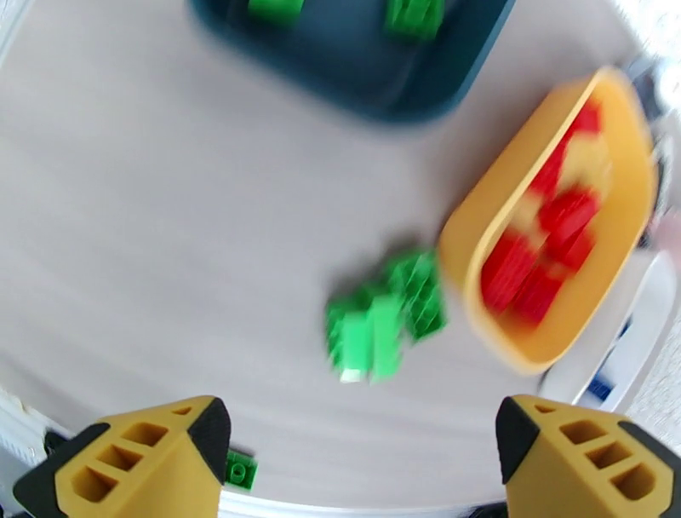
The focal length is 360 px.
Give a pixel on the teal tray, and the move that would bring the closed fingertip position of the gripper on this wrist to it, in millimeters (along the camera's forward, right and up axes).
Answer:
[358, 76], offset (124, 2, 161)

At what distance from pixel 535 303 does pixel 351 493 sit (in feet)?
0.909

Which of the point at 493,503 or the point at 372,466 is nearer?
the point at 372,466

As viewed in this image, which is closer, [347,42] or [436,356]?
[347,42]

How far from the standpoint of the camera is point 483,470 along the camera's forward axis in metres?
0.389

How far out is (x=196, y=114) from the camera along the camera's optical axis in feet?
0.639

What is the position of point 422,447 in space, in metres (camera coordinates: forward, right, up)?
(0.331, 0.075, -0.208)

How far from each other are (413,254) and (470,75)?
0.128m

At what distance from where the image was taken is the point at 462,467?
0.369m

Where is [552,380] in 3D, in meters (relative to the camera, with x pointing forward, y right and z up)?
(0.341, 0.230, -0.148)

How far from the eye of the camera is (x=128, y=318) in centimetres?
21.3

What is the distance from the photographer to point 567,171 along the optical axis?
28.5 cm

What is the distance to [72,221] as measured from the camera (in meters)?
0.184

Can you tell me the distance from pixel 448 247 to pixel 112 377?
27.6 cm

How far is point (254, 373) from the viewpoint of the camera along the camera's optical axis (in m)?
0.253

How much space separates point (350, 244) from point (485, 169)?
12.2cm

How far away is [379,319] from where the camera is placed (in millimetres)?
234

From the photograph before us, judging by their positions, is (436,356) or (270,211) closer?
(270,211)
